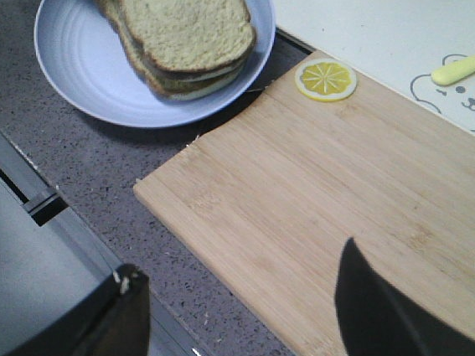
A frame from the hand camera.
Question: Tell me where the bread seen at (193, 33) is, measured from the fingertips: x, y, z in centimetres, camera axes x right, y down, z forward.
Answer: (-3.7, -16.5, 26.5)

